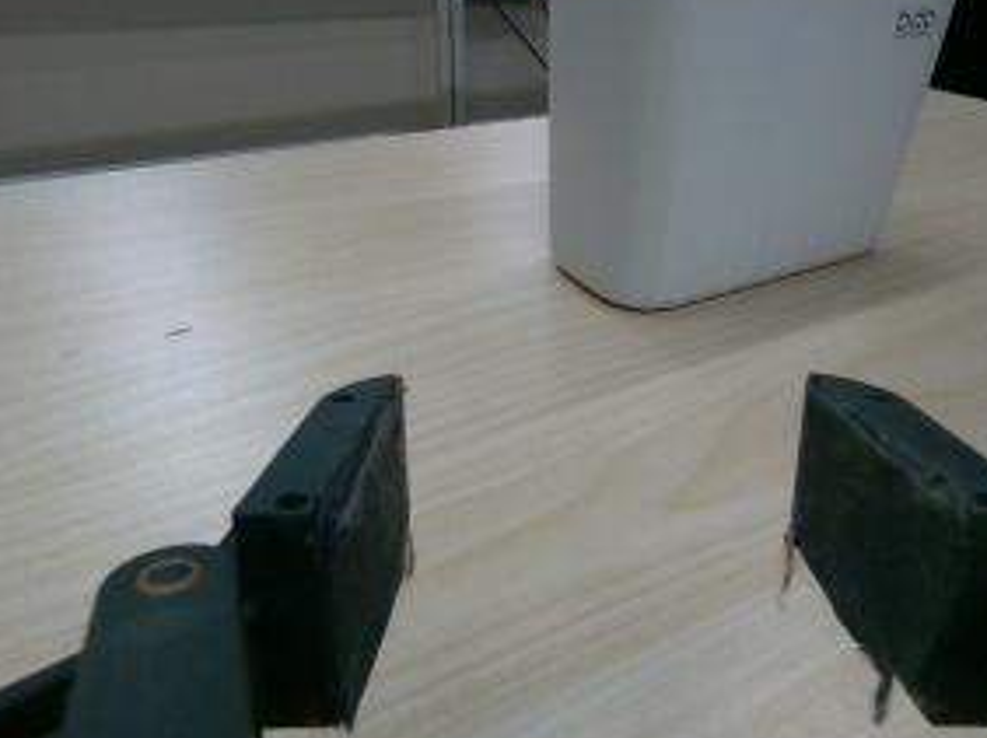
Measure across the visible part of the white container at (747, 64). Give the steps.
True size ≈ 14.1 cm
Opposite edges: (551, 131), (911, 131)
Size in the image = 911 − 551 = 360 px
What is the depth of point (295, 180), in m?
0.39
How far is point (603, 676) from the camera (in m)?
0.15
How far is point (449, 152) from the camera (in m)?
0.44
